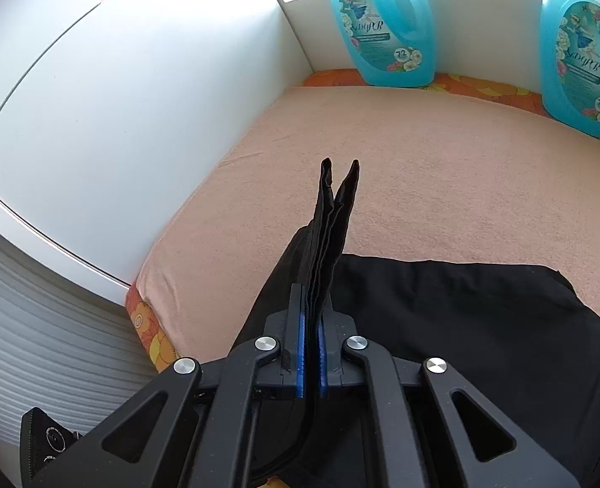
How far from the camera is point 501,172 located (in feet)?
0.707

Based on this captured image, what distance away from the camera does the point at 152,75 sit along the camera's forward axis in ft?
0.933

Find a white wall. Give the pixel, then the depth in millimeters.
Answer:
(115, 108), 266 millimeters

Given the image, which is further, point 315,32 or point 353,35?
point 315,32

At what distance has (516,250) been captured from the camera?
0.584 feet

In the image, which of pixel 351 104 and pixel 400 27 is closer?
pixel 400 27

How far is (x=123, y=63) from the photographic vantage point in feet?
0.790

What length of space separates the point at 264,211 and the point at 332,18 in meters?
0.405

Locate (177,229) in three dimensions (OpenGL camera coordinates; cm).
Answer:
(-19.9, 2.2, -39.1)

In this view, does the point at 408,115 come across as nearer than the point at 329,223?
No

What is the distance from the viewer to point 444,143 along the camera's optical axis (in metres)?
0.266

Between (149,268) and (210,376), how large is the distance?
36.9 cm

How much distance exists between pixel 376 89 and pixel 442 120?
0.146m

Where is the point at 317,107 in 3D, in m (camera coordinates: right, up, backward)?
(0.030, 0.236, -0.407)

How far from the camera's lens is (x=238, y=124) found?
0.442 metres

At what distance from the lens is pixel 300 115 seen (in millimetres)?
413

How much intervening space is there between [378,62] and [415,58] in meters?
0.064

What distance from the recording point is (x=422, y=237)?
0.228 metres

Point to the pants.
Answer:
(449,297)
